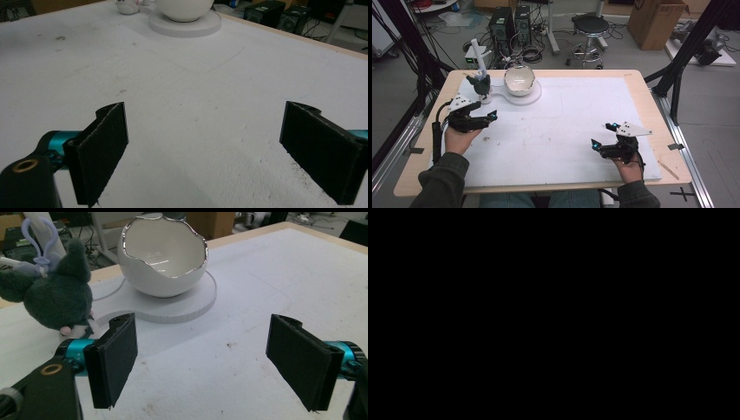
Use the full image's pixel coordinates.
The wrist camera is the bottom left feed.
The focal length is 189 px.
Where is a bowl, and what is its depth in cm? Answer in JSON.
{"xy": [162, 257], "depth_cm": 33.3}
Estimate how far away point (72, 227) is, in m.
2.198
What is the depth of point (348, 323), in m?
0.291
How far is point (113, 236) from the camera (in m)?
2.168
